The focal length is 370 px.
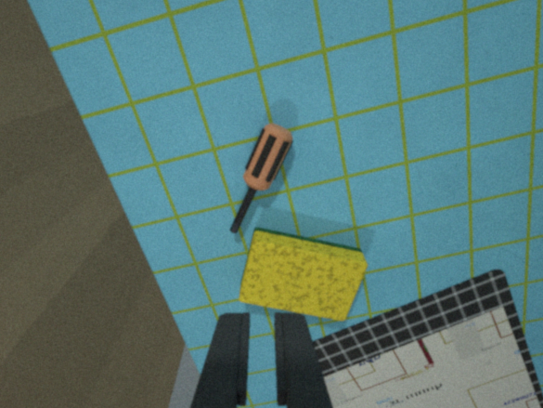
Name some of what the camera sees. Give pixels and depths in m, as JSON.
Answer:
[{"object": "screwdriver", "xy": [264, 165], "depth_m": 0.273}, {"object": "sponge", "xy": [302, 274], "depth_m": 0.309}]

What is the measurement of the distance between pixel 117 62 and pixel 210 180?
10.7cm

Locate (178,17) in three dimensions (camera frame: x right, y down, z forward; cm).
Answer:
(-6.3, -12.6, 25.4)

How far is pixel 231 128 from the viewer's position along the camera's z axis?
285mm

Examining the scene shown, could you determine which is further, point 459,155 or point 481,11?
point 459,155

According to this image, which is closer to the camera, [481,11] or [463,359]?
[481,11]

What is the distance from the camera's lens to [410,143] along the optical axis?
0.292 metres

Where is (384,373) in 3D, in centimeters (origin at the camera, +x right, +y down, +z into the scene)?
(11.9, 17.8, 39.1)

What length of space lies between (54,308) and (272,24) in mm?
539

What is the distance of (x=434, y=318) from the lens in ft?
1.187

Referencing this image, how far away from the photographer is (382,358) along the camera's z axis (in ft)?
1.254

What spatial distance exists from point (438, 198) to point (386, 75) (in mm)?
111

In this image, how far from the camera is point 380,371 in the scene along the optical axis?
1.278 ft

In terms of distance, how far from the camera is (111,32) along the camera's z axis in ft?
0.842

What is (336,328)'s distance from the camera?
366 mm

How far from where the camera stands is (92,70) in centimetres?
26.6

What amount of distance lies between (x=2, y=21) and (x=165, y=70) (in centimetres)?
53.8
